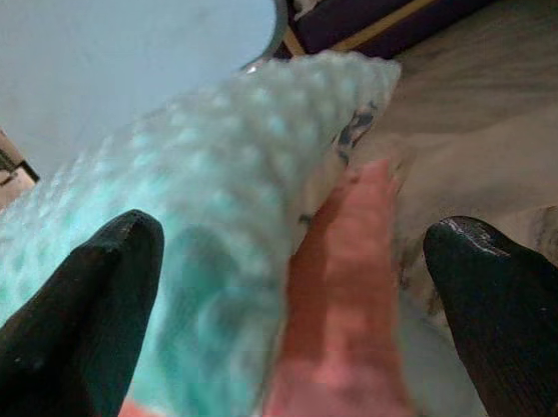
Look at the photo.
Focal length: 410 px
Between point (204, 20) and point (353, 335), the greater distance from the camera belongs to point (204, 20).
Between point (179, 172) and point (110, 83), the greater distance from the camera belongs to point (110, 83).
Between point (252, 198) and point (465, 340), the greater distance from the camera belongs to point (252, 198).
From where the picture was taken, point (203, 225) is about 0.130 m away.
